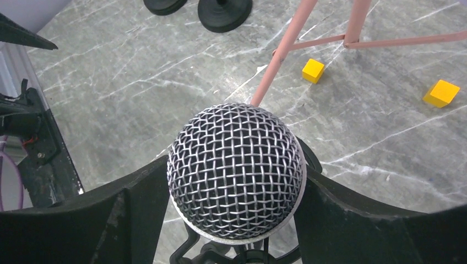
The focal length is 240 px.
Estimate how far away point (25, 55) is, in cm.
61.3
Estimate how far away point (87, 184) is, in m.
0.476
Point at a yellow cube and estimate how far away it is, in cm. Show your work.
Position in the image: (440, 95)
Endpoints: (432, 87), (451, 101)
Span in pixels = √((451 − 432)² + (101 − 87)²) = 24 px
True span ≈ 2.9 cm
Depth = focal length × true span / span in pixels = 240 × 2.9 / 24 = 29.0 cm
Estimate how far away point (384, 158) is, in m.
0.341
